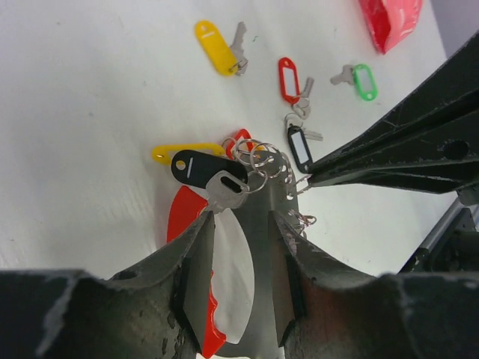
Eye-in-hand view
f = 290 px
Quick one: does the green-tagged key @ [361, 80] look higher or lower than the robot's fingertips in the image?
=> higher
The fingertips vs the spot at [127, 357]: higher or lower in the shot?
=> higher
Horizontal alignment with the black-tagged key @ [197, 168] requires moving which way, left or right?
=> left
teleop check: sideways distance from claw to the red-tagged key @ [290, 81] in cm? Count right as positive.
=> 5
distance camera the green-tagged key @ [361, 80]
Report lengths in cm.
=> 36
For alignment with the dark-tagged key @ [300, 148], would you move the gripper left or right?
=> right
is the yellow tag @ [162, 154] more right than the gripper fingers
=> no
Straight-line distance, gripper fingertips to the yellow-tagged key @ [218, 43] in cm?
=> 16
